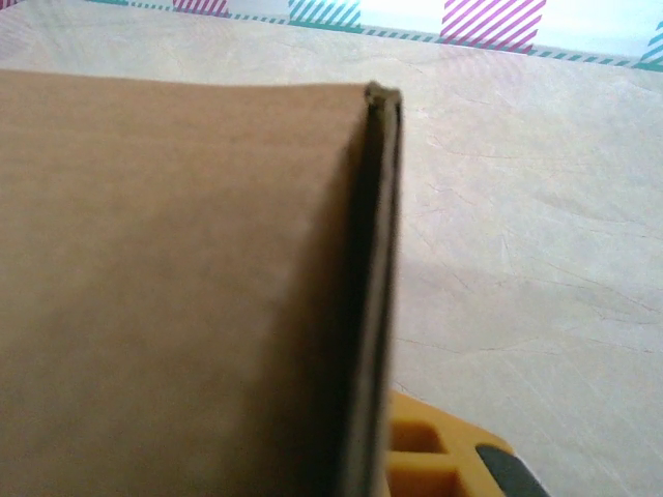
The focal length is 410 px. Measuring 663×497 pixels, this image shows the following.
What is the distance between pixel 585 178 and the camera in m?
0.245

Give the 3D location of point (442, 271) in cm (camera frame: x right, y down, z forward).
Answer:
(5.9, 1.1, 20.7)

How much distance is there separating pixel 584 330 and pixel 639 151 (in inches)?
5.94

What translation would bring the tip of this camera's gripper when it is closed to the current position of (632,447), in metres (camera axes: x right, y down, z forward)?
(0.111, 0.038, 0.056)

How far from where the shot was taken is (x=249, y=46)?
405mm

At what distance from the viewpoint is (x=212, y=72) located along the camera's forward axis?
0.371 m

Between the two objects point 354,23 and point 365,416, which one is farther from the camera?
point 354,23

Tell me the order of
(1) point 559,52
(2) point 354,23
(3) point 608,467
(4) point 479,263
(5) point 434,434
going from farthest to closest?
(2) point 354,23 → (1) point 559,52 → (4) point 479,263 → (3) point 608,467 → (5) point 434,434

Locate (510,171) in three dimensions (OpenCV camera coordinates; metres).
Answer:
(0.115, -0.049, 0.254)

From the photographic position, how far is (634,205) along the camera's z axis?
22.8cm

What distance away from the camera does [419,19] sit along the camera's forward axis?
1.329 ft

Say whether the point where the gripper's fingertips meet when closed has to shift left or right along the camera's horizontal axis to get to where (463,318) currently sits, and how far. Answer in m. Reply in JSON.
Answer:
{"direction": "right", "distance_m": 0.062}

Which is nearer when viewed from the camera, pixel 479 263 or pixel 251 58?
pixel 479 263

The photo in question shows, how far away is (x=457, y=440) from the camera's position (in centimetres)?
6.3

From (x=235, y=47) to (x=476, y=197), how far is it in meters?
0.298

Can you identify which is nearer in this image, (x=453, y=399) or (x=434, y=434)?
(x=434, y=434)

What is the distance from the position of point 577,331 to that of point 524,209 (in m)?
0.079

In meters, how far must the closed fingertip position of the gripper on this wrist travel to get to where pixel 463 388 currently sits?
0.095

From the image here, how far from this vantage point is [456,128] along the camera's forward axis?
0.943ft

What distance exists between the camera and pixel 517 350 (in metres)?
0.176

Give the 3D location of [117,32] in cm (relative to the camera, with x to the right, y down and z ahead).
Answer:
(-23.6, -24.6, 45.5)

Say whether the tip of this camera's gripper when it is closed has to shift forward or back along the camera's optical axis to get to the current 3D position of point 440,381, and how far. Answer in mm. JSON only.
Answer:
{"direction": "forward", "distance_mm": 77}

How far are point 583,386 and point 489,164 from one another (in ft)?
0.480

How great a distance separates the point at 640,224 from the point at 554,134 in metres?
0.088

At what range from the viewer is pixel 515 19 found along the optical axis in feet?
1.208

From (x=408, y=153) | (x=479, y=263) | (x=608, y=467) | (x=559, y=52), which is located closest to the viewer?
(x=608, y=467)

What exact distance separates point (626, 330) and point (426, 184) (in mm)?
127
